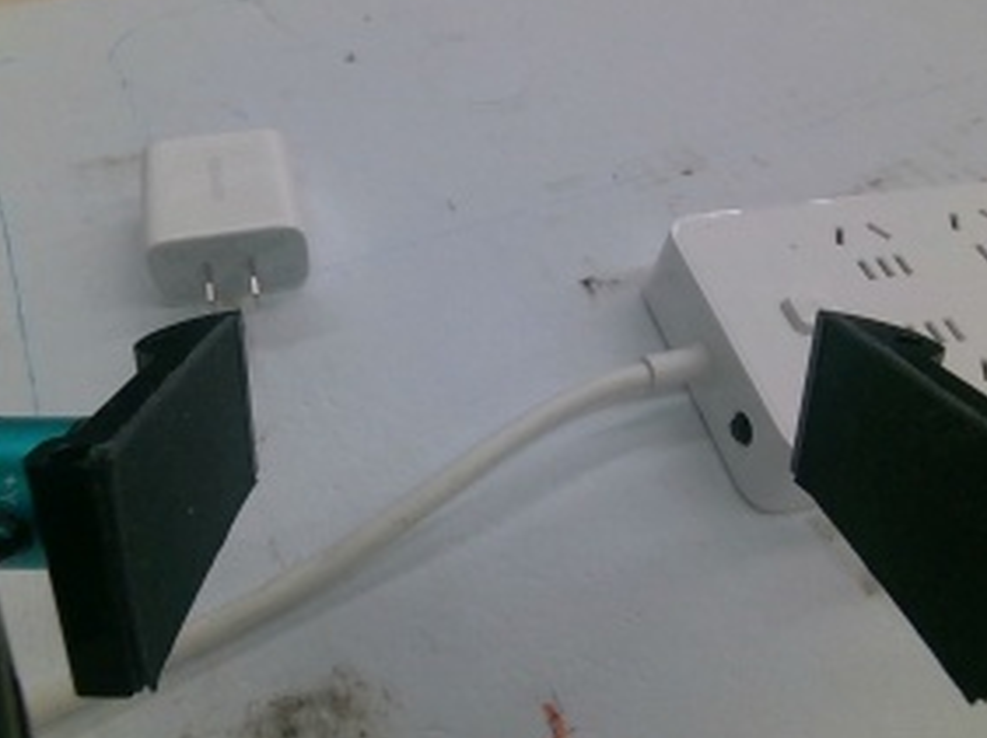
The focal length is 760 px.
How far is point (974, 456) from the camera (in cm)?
7.3
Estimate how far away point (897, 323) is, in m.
0.211
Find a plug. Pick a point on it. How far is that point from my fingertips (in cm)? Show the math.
Where the fingertips would meet: pixel (523, 400), depth ≈ 11.4 cm
Plug: pixel (215, 215), depth ≈ 22.1 cm
Ahead = object depth - fingertip depth = 22.1 - 11.4 = 10.7 cm
Right of the fingertips ≈ -8.1 cm
Down from the fingertips ≈ -4.7 cm
Distance = √(ahead² + right² + down²) = √(10.7² + (-8.1)² + (-4.7)²) = 14.2 cm
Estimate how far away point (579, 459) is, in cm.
21.2
